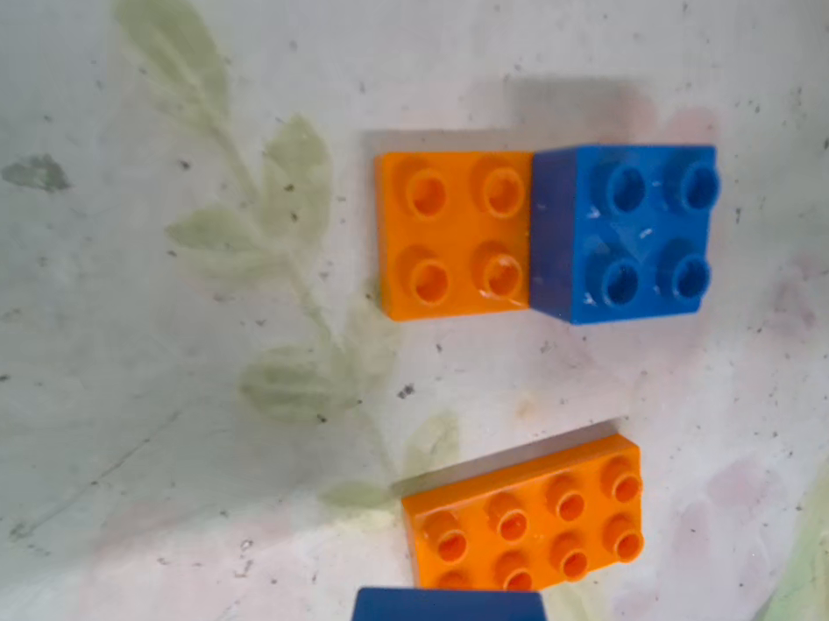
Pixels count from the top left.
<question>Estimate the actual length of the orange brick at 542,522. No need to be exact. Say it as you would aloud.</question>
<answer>Sixty-one millimetres</answer>
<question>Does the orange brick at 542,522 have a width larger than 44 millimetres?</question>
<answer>No</answer>
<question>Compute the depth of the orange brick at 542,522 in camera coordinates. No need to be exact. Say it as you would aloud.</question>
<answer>One hundred fifty-three millimetres</answer>
